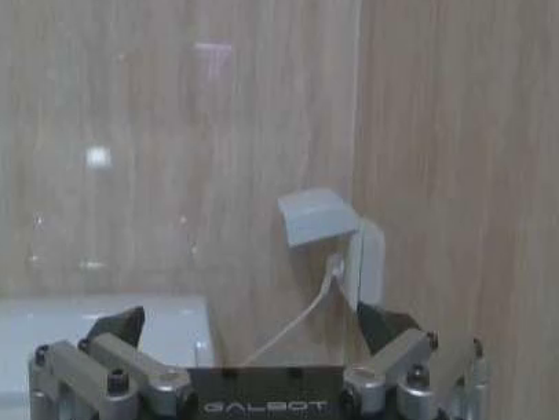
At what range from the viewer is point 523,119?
0.419m

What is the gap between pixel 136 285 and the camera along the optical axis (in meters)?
0.782

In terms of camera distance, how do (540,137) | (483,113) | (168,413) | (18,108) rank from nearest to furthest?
(168,413) → (540,137) → (483,113) → (18,108)

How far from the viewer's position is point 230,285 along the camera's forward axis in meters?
0.813

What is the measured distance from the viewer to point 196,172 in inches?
30.35

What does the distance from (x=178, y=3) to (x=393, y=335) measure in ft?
2.140

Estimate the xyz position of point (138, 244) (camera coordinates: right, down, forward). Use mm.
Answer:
(-250, 45, 771)

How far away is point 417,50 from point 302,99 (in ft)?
0.770

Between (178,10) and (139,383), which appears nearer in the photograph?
(139,383)

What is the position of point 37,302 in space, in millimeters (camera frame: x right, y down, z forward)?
(-387, 111, 685)

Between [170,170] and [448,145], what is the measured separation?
0.445 m

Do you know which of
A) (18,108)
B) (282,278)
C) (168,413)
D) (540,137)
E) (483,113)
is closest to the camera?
(168,413)

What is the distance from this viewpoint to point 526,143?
1.370 feet

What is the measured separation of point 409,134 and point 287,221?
0.193 metres

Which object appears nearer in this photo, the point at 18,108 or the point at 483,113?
the point at 483,113

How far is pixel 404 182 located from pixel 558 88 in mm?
259

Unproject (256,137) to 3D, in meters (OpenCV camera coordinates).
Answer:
(-0.043, -0.096, 0.781)

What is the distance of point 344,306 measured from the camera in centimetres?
82.8

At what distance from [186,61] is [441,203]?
434 millimetres

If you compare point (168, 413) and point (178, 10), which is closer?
point (168, 413)

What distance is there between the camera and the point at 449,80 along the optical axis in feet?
1.738

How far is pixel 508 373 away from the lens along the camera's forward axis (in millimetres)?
441

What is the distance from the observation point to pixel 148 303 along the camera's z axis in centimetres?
68.7
